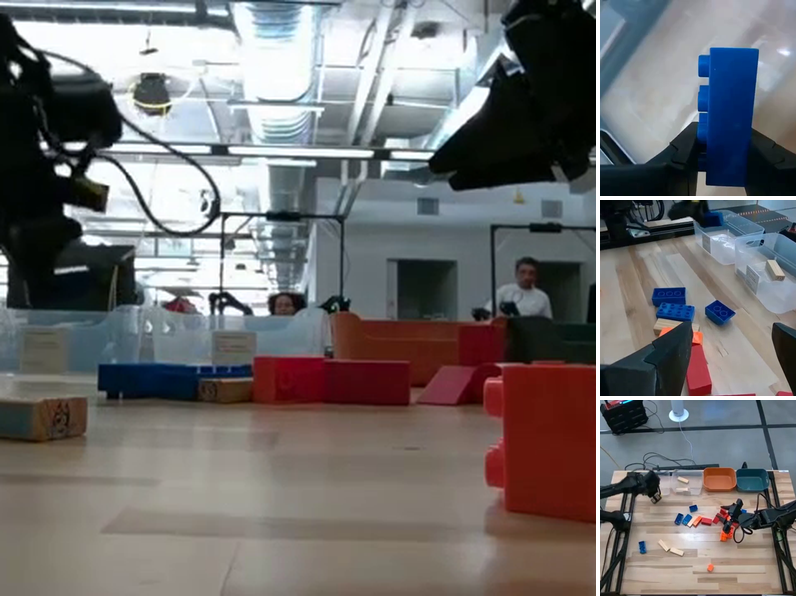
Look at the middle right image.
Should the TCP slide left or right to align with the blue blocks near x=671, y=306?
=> Left
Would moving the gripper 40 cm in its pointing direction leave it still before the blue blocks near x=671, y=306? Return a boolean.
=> False
